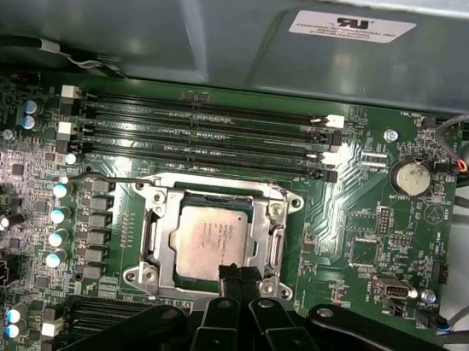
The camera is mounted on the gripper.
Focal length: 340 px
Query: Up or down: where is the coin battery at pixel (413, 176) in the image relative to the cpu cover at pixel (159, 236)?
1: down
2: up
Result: 2
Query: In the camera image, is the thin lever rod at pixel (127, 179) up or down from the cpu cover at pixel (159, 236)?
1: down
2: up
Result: 2
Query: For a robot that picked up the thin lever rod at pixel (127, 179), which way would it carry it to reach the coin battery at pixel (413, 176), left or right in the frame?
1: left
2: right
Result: 2
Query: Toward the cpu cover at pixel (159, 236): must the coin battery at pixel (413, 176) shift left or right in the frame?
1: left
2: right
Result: 1
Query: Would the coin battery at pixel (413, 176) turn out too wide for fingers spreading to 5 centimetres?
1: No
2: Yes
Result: 1
